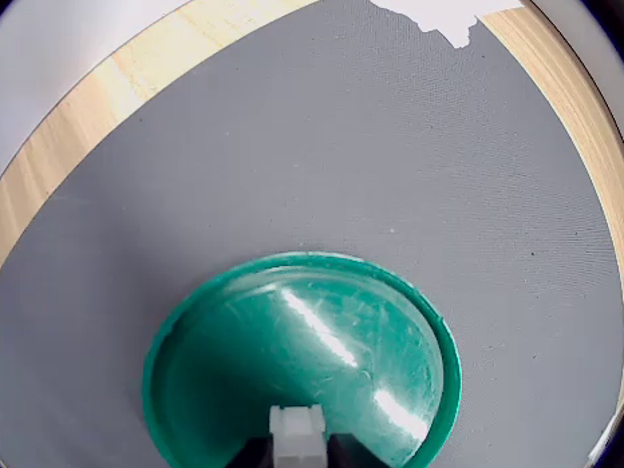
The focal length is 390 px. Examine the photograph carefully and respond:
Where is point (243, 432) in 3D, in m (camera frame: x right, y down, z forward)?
(-0.018, 0.052, 0.085)

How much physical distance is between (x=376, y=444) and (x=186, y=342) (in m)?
0.06

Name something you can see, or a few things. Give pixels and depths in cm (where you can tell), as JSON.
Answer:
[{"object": "lid", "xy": [307, 349], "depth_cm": 8.9}, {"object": "white terminal", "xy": [299, 440]}]

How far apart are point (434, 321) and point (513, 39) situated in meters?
0.13

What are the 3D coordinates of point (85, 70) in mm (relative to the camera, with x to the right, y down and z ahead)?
(-77, -58, 92)

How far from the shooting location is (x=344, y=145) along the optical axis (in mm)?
100

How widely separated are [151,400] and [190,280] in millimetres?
36

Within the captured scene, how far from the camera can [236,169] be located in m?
0.10

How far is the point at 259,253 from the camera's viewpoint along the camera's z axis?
3.70 inches

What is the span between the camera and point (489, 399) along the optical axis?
0.316 feet

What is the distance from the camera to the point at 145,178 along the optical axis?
9.3 centimetres

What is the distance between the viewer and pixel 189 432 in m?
0.08

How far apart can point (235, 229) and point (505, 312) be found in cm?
8.4

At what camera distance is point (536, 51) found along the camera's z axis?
11.8 centimetres

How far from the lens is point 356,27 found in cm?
10.5
